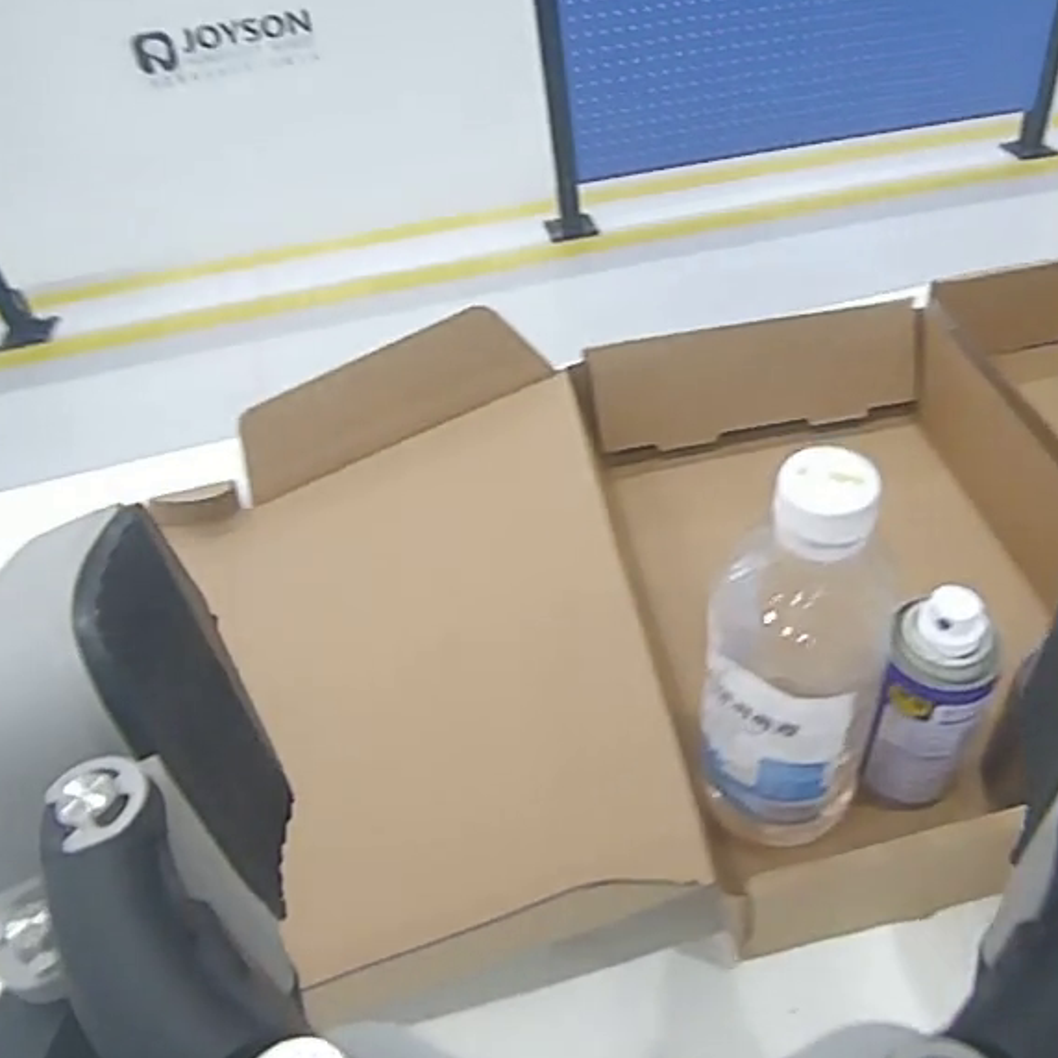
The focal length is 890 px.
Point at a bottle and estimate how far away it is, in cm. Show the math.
Location: (807, 598)
Edge pixels: (709, 630), (884, 660)
Apparent size = √((884 - 709)² + (660 - 630)²) = 178 px
True size ≈ 5.8 cm
Distance from the camera = focal length × true size / apparent size = 890 × 5.8 / 178 = 29.0 cm
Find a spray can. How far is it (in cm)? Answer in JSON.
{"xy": [946, 644], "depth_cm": 31.4}
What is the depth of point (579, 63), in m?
2.25
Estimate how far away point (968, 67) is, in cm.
248.2
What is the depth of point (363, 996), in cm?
28.1
